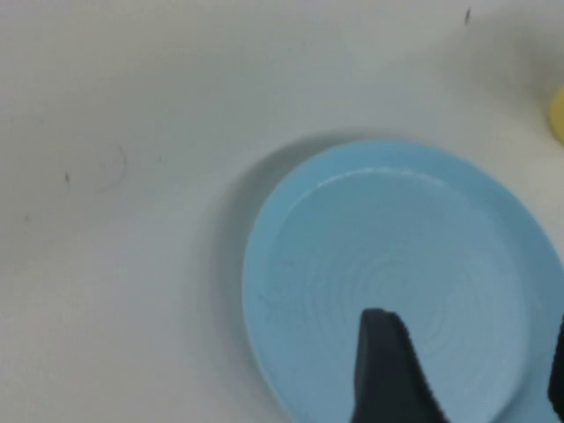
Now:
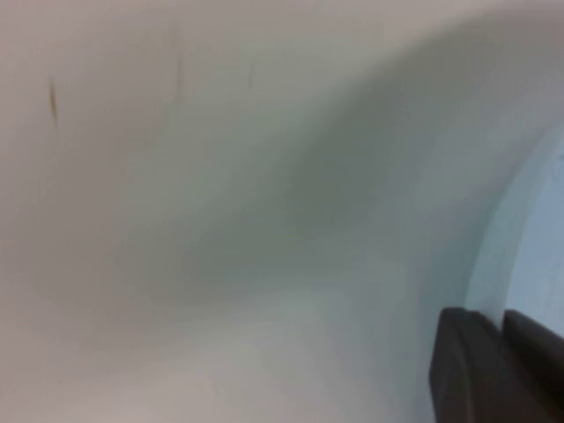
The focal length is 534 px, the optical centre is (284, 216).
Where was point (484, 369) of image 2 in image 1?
on the gripper
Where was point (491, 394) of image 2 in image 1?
on the gripper
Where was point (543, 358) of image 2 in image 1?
on the gripper
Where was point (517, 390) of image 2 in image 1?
on the gripper
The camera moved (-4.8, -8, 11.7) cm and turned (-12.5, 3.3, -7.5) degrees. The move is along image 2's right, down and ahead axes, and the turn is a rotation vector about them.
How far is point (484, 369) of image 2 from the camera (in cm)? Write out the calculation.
Same point in image 1: it moves with the camera, so can't triangulate
Depth by eye ≈ 8.8 cm
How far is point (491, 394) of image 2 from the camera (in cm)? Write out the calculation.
Same point in image 1: it moves with the camera, so can't triangulate
Depth by eye ≈ 8.1 cm
